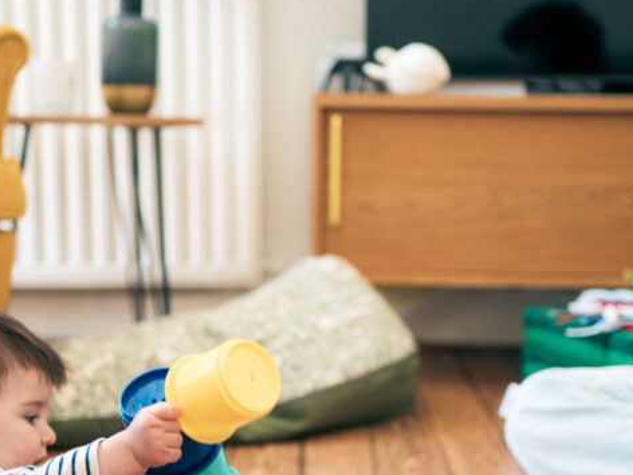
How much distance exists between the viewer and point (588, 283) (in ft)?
7.82

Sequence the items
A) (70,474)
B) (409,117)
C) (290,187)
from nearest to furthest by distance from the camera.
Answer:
(70,474), (409,117), (290,187)

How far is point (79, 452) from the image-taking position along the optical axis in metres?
0.92

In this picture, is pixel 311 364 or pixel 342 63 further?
pixel 342 63

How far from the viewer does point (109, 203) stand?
9.04 feet

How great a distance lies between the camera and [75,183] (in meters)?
2.75

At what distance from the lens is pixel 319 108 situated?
2.38m

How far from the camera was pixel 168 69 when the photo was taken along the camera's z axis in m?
2.75

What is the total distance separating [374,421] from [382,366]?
0.39ft

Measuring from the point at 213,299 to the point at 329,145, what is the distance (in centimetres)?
68

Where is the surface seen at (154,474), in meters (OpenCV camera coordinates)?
(-0.14, 0.21, 0.98)

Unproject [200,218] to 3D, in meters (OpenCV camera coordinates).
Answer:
(-0.29, -0.05, 2.77)

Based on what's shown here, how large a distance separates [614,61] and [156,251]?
118cm

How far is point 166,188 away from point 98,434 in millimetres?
1042

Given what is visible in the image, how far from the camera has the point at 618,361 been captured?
6.24 ft

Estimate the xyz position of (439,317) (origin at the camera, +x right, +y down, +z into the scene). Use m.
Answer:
(0.32, 0.21, 2.91)

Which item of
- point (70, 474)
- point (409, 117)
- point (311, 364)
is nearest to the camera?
point (70, 474)

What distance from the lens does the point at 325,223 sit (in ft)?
7.90

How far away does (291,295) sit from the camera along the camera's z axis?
83.6 inches

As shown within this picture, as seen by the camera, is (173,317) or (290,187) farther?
(290,187)

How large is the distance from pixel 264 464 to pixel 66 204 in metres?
1.23

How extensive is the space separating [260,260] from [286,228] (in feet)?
0.35

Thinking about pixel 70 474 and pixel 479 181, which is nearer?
pixel 70 474
